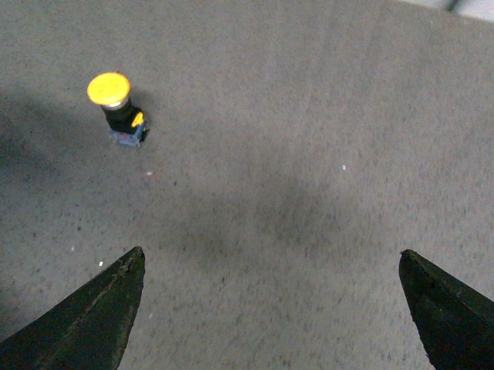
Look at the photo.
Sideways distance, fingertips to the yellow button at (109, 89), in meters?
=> 0.134 to the left
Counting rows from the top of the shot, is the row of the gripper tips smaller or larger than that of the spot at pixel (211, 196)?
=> larger
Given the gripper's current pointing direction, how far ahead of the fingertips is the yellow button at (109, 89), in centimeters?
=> 20.8
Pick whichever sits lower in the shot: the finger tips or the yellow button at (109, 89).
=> the finger tips
